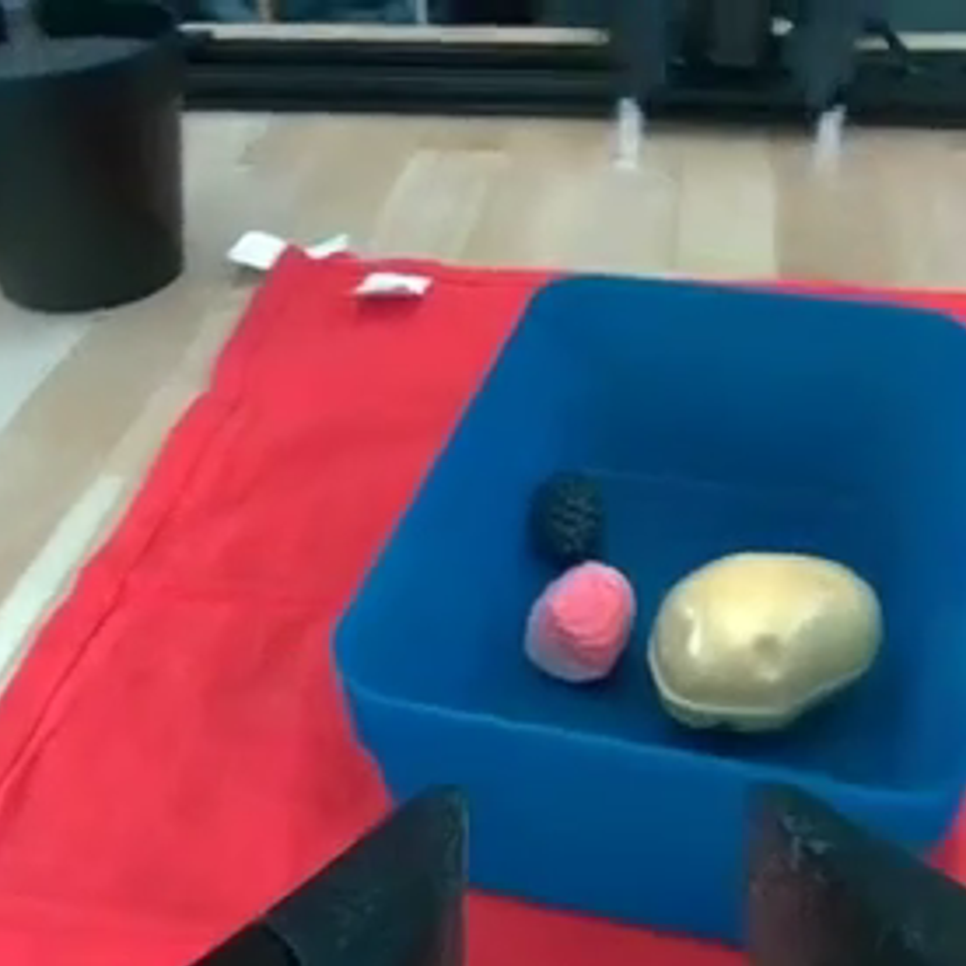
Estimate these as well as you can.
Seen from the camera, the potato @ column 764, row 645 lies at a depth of 27.0 cm.
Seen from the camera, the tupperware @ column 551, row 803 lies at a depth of 22.2 cm.
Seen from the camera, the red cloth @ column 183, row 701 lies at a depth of 30.3 cm.
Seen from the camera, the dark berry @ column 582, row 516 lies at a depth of 33.4 cm.
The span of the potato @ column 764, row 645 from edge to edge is 5.5 cm.
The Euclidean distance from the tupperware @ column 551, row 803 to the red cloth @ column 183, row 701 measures 12.6 cm.
